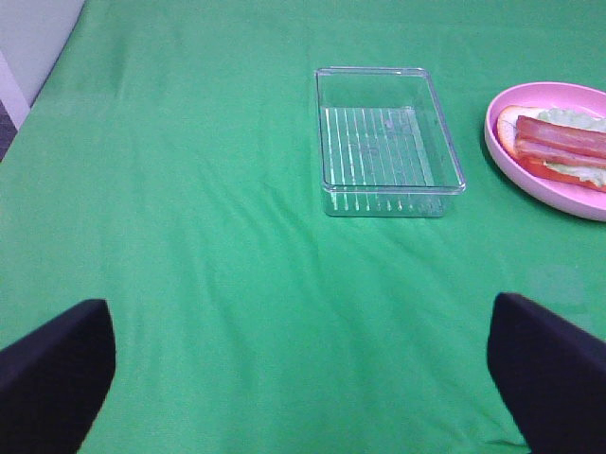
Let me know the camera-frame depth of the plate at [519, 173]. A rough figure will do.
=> approx. 48 cm
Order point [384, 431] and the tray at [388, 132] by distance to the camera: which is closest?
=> point [384, 431]
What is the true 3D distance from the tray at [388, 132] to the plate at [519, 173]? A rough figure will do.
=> approx. 15 cm
